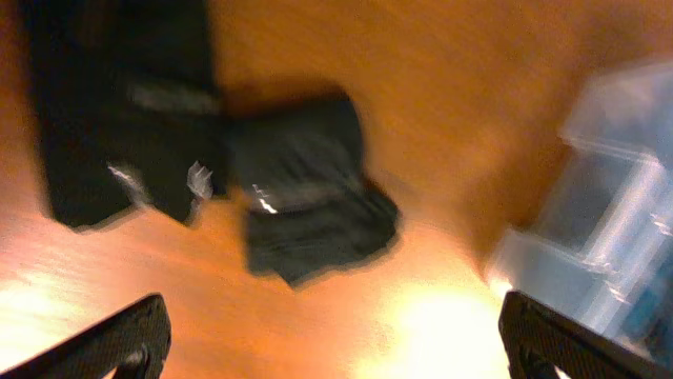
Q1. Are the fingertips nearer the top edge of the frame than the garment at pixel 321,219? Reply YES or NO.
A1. NO

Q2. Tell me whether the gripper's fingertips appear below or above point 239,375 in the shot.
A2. above

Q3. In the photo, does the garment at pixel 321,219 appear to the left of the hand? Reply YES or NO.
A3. YES

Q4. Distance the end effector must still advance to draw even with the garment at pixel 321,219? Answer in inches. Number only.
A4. 7.0

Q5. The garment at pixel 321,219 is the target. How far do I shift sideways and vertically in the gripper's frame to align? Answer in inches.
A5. 0.6 to the left, then 3.0 down

